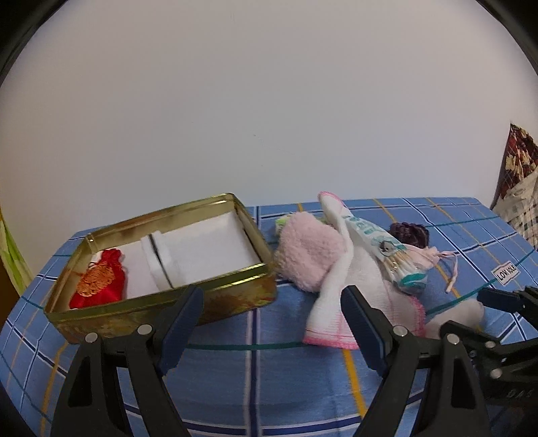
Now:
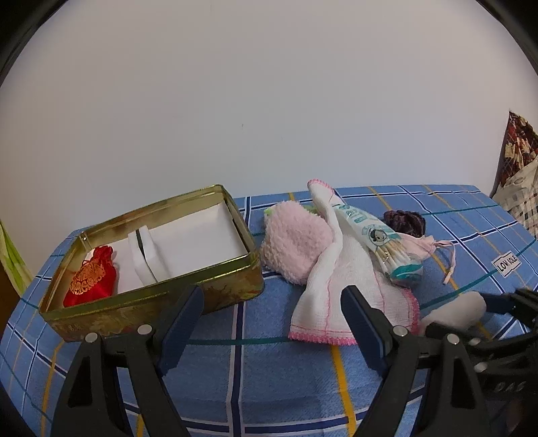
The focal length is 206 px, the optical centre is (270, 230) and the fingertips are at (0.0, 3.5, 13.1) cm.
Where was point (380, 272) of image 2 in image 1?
[389, 281]
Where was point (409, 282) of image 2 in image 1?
[415, 290]
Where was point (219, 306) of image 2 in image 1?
[233, 312]
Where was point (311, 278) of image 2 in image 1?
[324, 286]
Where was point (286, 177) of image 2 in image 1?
[295, 188]
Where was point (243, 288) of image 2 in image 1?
[258, 295]
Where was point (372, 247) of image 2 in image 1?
[380, 257]
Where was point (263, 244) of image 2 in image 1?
[277, 253]
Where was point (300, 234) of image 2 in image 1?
[314, 244]
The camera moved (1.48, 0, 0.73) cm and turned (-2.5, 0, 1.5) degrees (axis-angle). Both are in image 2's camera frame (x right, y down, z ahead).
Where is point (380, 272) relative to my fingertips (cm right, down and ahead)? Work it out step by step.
Same point in image 1: (389, 281)
Lens distortion: too large to triangulate
Estimated depth: about 15.9 cm
Right of the camera: about 9.6 cm
Down from the camera: about 3.7 cm
From the fingertips = (right, down, depth) - fingertips = (9.6, 3.7, 15.9) - (0.0, 3.5, 13.1) = (9.6, 0.2, 2.8) cm
Would closing now pinch that exact spot? no
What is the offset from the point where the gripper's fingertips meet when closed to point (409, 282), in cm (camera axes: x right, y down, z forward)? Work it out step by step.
Same point in image 1: (415, 290)
Lens distortion: too large to triangulate
Estimated depth: about 15.0 cm
Right of the camera: about 12.5 cm
Down from the camera: about 4.7 cm
From the fingertips = (right, down, depth) - fingertips = (12.5, 4.7, 15.0) - (0.0, 3.5, 13.1) = (12.5, 1.2, 1.9) cm
Would closing now pinch that exact spot? no
